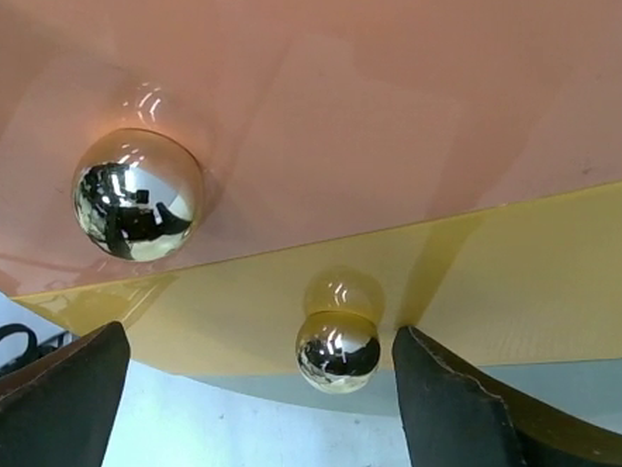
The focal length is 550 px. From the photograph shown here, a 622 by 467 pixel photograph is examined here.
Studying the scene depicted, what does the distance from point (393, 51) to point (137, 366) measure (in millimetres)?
365

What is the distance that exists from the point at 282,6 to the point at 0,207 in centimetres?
8.9

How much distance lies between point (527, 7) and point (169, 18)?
1.79 inches

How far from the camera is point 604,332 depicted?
0.445 ft

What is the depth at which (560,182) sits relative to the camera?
0.09m

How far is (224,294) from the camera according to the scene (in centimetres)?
14.8

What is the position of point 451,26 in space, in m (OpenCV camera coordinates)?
(0.018, -0.026, 0.073)

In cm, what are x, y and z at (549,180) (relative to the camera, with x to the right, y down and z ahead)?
(3.9, -0.9, 9.3)

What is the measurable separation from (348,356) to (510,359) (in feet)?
0.17

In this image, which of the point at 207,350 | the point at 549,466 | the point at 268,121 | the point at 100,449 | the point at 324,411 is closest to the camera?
the point at 549,466

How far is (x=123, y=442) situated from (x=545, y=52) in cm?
36.8

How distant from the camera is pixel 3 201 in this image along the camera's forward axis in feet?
0.40

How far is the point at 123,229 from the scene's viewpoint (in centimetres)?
9.2

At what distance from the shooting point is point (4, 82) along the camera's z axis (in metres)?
0.09

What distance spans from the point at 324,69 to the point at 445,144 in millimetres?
23

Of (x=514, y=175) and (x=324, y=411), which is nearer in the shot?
(x=514, y=175)

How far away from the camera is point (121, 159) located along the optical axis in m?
0.09

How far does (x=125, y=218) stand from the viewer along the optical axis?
9.1cm

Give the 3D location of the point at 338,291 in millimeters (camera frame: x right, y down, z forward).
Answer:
(7, 15, 136)

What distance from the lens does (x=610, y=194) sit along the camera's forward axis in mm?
94

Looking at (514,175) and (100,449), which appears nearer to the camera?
(514,175)

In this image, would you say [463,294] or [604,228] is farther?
[463,294]

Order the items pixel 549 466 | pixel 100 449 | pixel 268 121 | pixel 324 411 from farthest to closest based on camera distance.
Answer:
pixel 324 411 → pixel 100 449 → pixel 268 121 → pixel 549 466
